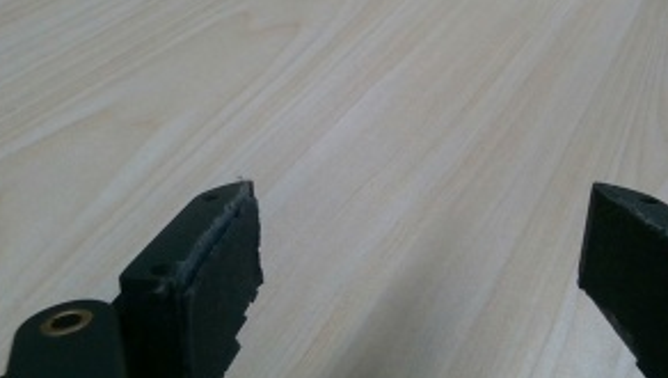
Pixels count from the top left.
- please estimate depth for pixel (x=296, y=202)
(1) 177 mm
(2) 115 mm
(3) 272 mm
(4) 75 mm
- 1
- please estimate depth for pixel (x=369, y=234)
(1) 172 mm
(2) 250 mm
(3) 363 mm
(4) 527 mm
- 1
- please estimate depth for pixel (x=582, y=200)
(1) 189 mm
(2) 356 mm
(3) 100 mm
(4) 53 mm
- 1
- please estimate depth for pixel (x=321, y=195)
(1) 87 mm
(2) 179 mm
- 2
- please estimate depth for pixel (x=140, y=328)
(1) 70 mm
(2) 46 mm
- 1
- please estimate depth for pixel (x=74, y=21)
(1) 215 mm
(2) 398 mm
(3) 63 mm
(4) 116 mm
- 1
